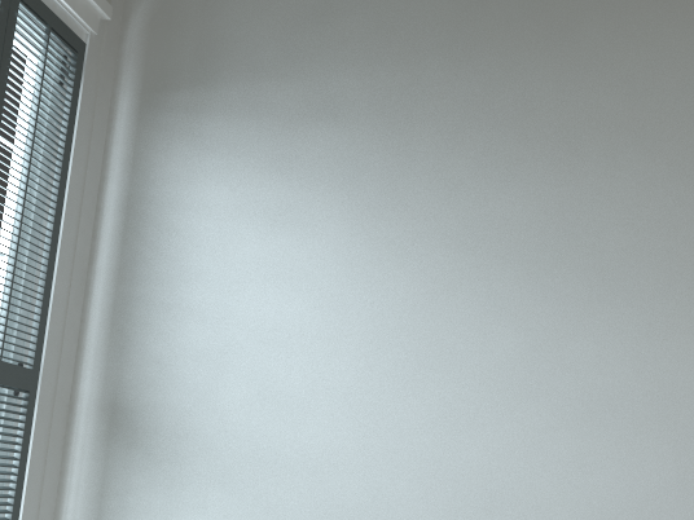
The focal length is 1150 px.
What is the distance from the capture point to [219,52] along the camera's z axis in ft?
11.9

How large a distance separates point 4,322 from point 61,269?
0.38 metres

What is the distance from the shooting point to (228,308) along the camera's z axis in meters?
3.43

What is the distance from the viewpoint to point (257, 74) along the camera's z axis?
3.58 meters

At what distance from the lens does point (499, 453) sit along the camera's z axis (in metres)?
3.17

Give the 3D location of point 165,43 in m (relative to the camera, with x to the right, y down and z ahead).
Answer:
(-0.56, -0.67, 3.67)

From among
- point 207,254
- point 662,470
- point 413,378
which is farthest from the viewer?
point 207,254

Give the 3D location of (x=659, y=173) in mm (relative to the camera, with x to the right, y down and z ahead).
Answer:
(901, -249, 3260)

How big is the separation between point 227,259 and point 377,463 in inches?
30.0

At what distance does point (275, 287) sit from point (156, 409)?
0.50 meters

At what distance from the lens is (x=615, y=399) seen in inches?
124

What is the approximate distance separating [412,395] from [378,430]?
138mm

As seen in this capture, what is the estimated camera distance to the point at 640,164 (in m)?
3.28

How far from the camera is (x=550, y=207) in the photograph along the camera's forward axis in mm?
3301

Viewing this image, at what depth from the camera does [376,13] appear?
140 inches

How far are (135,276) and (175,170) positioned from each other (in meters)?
0.34

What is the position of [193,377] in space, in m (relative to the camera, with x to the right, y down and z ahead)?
(-0.45, 0.34, 3.40)

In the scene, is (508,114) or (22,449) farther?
(508,114)

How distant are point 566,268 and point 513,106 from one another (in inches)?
20.3

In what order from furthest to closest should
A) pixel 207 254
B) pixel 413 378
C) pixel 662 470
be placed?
pixel 207 254, pixel 413 378, pixel 662 470

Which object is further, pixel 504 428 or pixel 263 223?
pixel 263 223

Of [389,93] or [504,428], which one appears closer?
[504,428]

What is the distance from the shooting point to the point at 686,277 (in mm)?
3176
